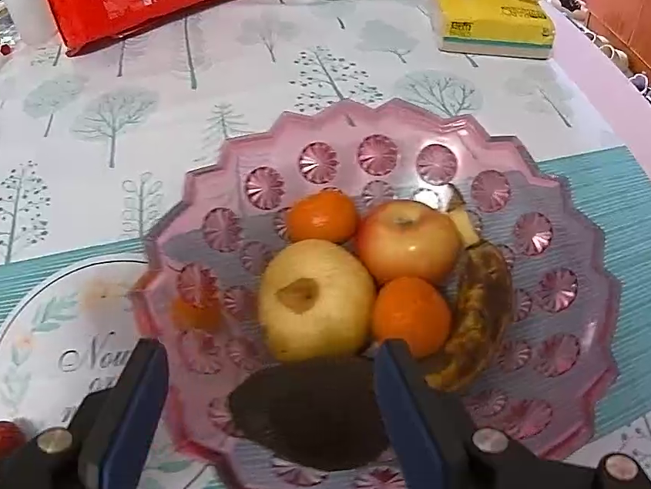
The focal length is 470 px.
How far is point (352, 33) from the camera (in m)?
0.508
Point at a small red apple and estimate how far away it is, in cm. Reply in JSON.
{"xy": [404, 235], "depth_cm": 26.3}
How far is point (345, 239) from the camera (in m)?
0.287
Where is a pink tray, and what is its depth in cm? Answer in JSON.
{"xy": [553, 368], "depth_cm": 21.8}
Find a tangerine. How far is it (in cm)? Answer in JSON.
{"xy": [412, 312], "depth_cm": 23.1}
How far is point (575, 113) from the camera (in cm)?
39.6
